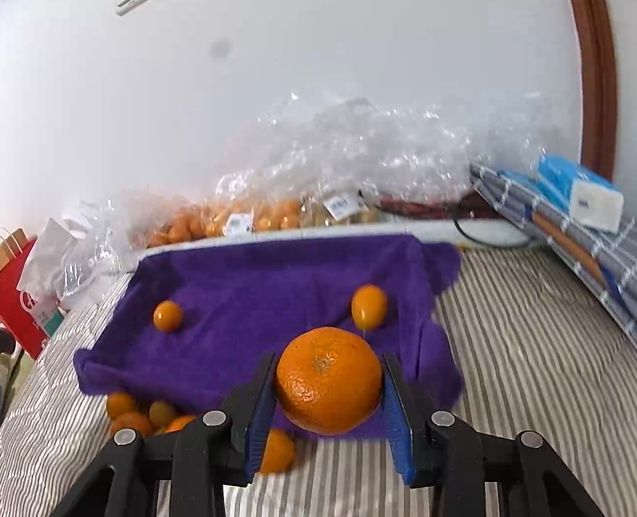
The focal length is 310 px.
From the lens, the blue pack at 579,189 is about 25.8 centimetres away.
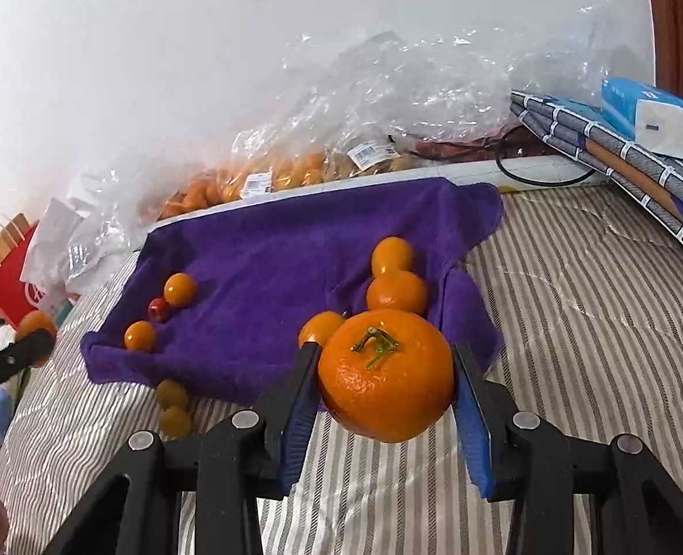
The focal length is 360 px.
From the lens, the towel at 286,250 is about 35.7 centimetres away.
